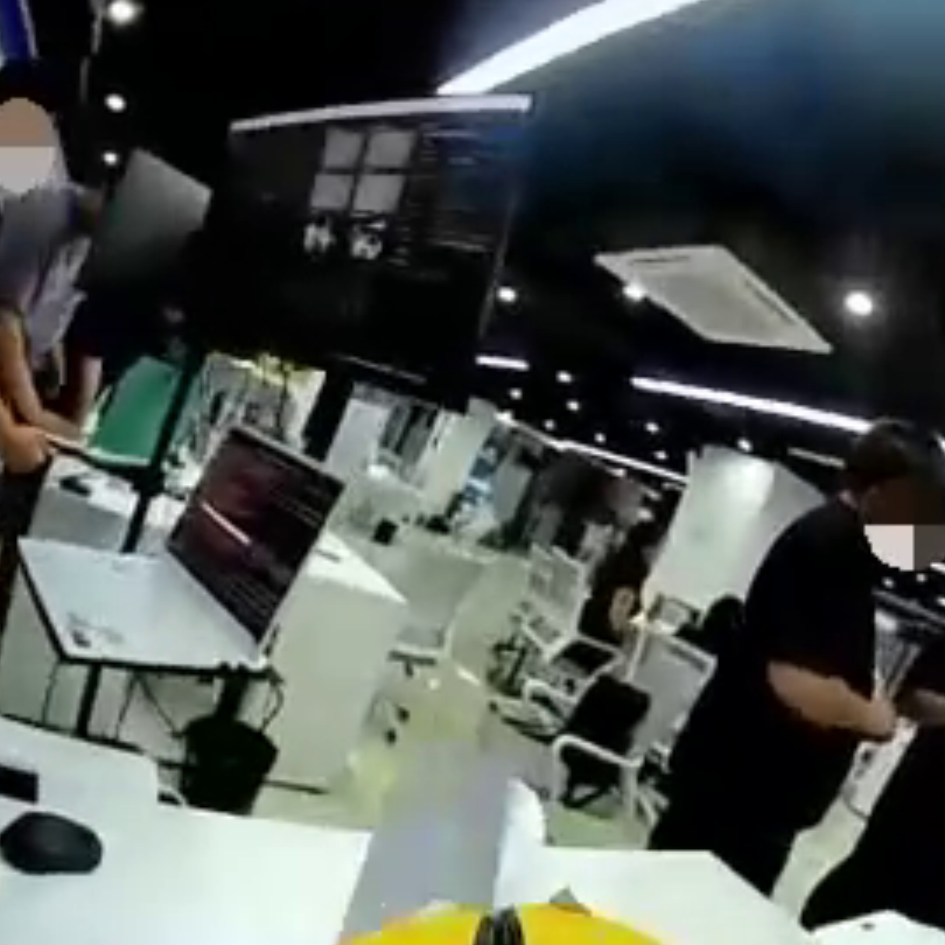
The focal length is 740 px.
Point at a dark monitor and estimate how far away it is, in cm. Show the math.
Pixel: (250, 530)
Edge pixels: (214, 594), (289, 451)
Apparent size = sqrt((289 - 214)**2 + (594 - 451)**2) = 161 px
Actual size ~ 21.6 cm
Distance = focal length * actual size / apparent size = 740 * 21.6 / 161 = 99.3 cm
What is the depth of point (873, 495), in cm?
138.4
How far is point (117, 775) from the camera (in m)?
0.725
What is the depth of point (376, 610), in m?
2.229
